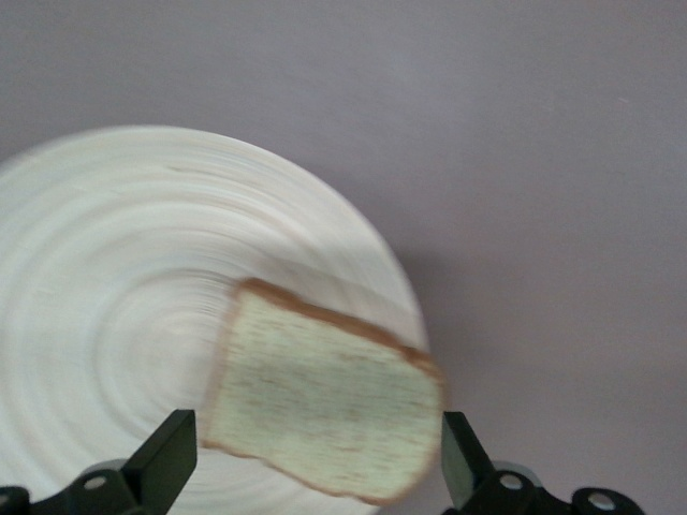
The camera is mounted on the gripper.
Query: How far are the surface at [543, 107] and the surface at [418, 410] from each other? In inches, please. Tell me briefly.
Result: approx 7.9 inches
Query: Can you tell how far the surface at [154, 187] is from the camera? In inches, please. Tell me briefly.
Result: Somewhere near 9.2 inches.
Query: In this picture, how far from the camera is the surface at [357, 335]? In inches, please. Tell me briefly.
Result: Depth: 9.2 inches.
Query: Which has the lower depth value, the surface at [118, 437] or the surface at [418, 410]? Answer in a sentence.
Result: The closer one is the surface at [418, 410].
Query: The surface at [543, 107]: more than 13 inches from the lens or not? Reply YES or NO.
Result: NO
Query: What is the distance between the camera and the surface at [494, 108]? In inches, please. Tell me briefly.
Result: Estimated at 10.2 inches.
